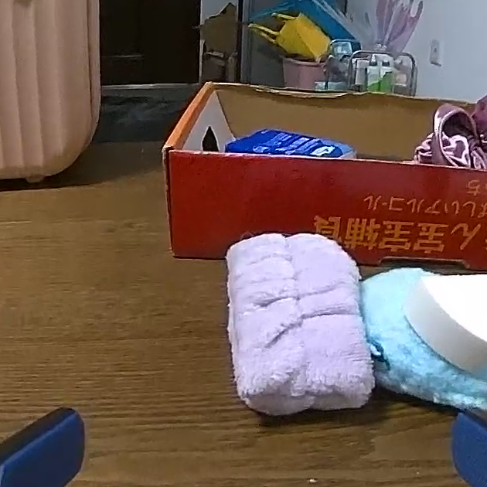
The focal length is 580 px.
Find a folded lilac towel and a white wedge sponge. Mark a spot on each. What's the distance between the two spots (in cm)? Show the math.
Folded lilac towel: pixel (297, 324), depth ≈ 23.1 cm
White wedge sponge: pixel (455, 316), depth ≈ 21.9 cm
Difference in the image plane ≈ 6.2 cm
Depth difference = 23.1 - 21.9 = 1.2 cm
Distance = √(difference in the image plane² + depth difference²) = √(6.2² + 1.2²) = 6.3 cm
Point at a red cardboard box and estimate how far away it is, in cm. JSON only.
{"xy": [397, 223], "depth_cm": 34.5}
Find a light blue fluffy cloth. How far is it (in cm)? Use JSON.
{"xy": [436, 351], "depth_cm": 23.2}
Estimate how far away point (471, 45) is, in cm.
155.0
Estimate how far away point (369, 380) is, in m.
0.223
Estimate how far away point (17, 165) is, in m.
0.444
